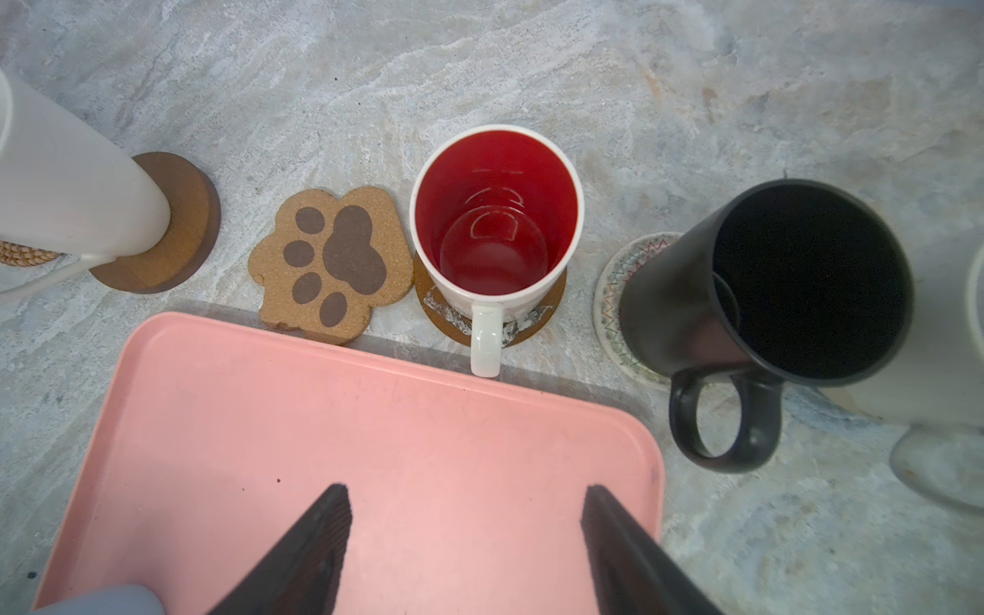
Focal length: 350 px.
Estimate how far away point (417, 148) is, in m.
0.292
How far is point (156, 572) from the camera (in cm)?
23.7
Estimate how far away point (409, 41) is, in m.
0.310
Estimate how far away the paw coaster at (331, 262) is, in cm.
27.4
